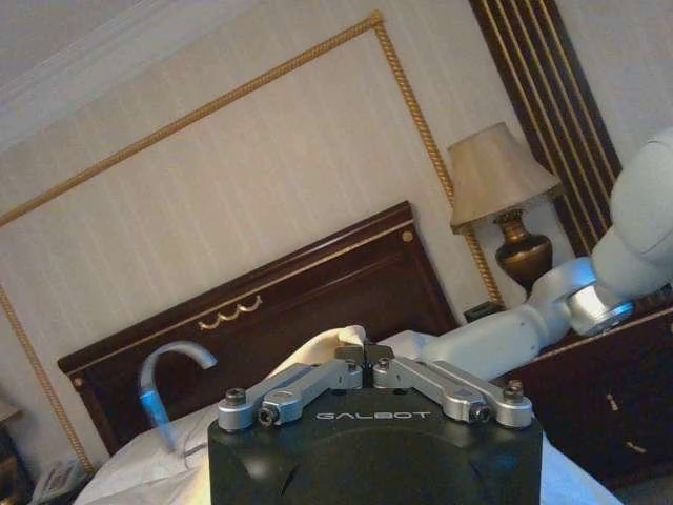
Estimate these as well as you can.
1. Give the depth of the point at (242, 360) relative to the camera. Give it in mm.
2040 mm
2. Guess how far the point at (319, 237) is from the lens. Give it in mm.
1975 mm
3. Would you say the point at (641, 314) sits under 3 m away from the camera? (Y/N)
Y
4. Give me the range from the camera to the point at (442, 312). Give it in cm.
189.7 cm
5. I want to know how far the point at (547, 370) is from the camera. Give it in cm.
135.0 cm
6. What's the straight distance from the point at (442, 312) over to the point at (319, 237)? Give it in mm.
670 mm
